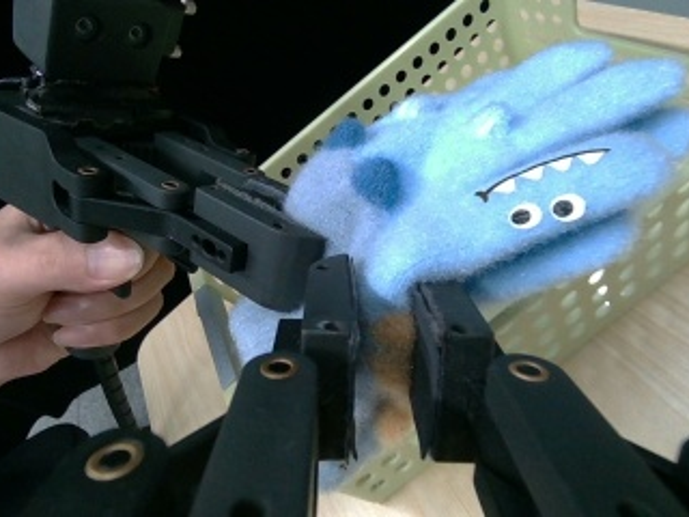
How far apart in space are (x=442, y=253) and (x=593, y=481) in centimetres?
4.6

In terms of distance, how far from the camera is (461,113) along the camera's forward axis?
0.411 ft

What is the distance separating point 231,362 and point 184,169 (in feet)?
0.36

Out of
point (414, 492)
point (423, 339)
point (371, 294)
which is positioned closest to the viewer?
point (423, 339)

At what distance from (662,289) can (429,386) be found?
0.698 ft

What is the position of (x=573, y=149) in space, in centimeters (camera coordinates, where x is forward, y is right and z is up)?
(9.2, 4.5, 2.1)

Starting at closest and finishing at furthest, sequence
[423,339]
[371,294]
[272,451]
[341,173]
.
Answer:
[272,451]
[423,339]
[371,294]
[341,173]

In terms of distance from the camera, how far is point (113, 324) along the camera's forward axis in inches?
7.93

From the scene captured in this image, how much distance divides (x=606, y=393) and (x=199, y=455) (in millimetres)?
218

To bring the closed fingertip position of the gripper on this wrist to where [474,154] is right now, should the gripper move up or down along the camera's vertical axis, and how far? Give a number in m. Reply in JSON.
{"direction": "up", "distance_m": 0.032}

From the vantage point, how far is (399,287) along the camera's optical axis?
0.09 metres

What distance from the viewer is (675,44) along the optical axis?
1.034ft

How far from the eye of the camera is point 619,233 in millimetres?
101

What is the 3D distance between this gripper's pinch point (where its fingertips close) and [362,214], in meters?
0.02

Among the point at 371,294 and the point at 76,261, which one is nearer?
the point at 371,294

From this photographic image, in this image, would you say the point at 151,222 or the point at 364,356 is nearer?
the point at 364,356

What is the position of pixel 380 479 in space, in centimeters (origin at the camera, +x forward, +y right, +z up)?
(22.3, 1.7, -10.5)

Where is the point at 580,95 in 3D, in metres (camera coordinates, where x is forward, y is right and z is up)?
(0.089, 0.044, 0.031)

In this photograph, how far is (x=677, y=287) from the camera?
23.2cm

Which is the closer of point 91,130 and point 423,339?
point 423,339

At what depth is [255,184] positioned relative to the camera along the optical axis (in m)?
0.15

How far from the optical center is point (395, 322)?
0.09m

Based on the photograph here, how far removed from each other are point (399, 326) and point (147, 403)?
1.132ft

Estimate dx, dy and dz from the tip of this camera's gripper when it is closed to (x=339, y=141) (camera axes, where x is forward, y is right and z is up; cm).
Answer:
(2.0, -0.7, 4.0)

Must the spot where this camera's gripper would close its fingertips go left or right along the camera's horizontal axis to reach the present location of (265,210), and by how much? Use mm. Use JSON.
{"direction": "left", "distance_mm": 27}

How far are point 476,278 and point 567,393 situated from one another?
0.03 metres

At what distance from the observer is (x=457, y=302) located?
0.08m
